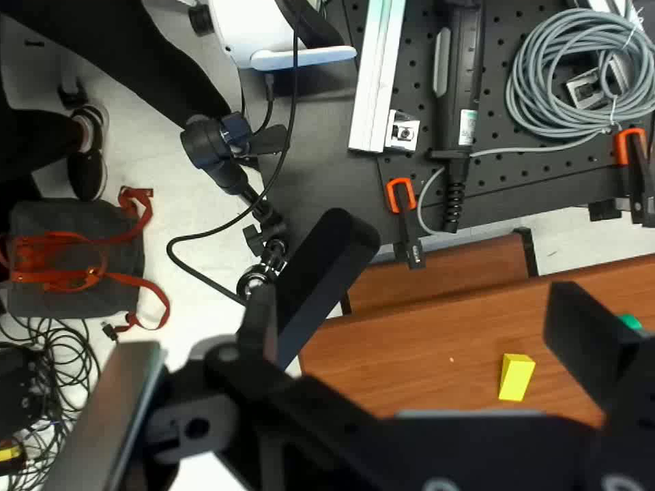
(1) What's the depth of the point at (563, 253) in this frame? (Unit: inches)
Solution: 50.9
(2) If you measured straight from the point at (398, 442) to the point at (381, 297) with a ruler, what would you get? (Unit: inches)
Solution: 41.3
(3) Which is the more distant of the point at (381, 297) and the point at (107, 461)?
Solution: point at (381, 297)
(4) How much extra depth does the point at (5, 289) have over the point at (398, 442)? (Unit: inches)
Solution: 42.8
(5) Compute the depth of the point at (497, 61) in camera coordinates. (Unit: inches)
Solution: 22.5
